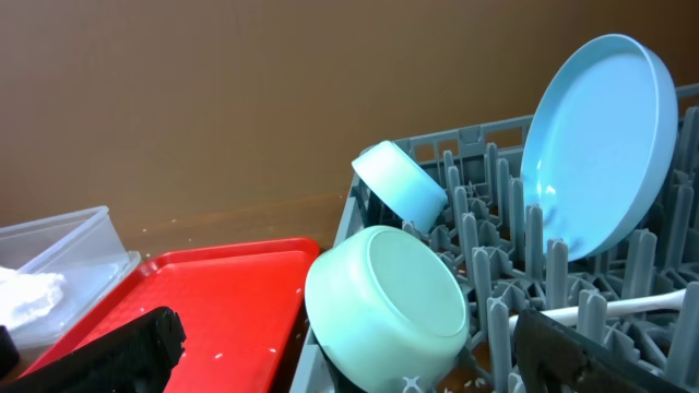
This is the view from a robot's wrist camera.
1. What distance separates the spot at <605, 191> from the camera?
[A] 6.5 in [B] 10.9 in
B
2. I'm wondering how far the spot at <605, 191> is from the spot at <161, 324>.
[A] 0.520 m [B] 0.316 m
B
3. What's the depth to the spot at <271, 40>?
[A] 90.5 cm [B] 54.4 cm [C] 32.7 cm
B
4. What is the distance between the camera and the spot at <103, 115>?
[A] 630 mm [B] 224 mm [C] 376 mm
A
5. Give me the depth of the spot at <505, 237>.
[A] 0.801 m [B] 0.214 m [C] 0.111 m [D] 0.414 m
D
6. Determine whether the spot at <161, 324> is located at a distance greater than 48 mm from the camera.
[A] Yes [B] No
A
